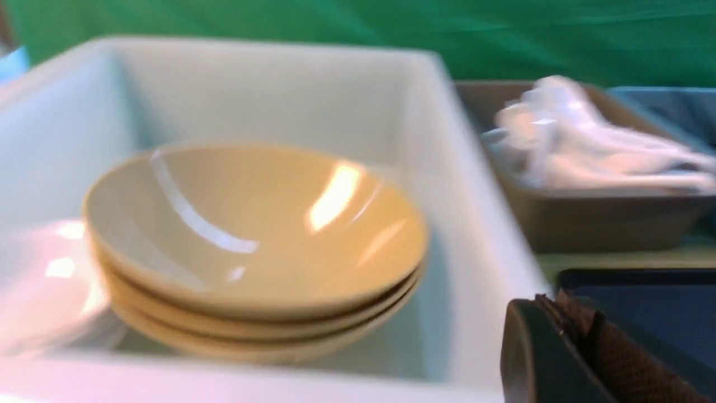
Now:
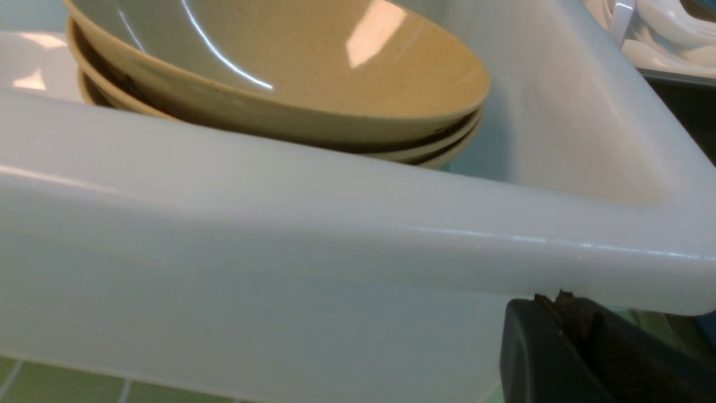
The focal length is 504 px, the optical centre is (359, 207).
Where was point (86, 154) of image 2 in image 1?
out of view
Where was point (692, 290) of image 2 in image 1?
out of view
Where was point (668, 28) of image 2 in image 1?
[591, 141]
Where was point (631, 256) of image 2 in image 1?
out of view
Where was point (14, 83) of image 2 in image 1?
[48, 270]
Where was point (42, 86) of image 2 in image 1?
[71, 270]
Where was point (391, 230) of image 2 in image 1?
out of view
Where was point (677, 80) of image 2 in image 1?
[596, 196]
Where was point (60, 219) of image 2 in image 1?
out of view
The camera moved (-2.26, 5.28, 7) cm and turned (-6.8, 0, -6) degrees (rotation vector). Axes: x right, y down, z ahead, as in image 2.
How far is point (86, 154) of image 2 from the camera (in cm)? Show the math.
Same point in image 1: out of view, so can't triangulate
Depth by eye ~ 10.4 cm
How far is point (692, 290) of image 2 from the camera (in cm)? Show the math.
Same point in image 1: out of view, so can't triangulate
Depth by eye ~ 12.1 cm
